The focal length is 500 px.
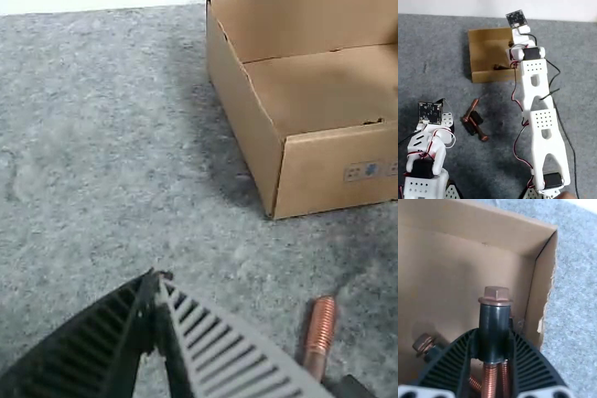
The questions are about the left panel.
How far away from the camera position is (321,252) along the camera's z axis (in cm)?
23.9

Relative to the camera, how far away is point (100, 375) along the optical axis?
91mm

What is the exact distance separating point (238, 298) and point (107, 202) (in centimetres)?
9.0

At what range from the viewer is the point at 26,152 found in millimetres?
296

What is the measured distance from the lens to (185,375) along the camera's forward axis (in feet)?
0.30

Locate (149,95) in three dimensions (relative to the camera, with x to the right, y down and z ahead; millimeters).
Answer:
(-33, -70, 334)

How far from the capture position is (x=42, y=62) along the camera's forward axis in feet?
1.21

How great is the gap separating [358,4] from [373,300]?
21.3 centimetres

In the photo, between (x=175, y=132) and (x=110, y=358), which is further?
(x=175, y=132)

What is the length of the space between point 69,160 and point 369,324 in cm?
18.4

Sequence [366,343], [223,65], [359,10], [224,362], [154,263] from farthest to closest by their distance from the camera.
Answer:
[359,10] → [223,65] → [154,263] → [366,343] → [224,362]

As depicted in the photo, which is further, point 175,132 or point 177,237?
point 175,132

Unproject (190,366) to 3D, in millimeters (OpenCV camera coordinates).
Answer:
(-2, 31, 93)

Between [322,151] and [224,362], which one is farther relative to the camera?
[322,151]

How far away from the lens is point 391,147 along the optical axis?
22.9 cm

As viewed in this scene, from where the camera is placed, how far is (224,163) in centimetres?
28.4

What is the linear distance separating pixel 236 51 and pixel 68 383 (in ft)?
0.95

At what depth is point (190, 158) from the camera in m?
0.29

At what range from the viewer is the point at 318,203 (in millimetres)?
248

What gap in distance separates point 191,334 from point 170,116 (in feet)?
0.75

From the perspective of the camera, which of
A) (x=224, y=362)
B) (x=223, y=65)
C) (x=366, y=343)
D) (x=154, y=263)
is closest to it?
(x=224, y=362)

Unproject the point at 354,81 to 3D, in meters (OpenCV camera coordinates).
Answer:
(0.103, -0.077, 0.335)
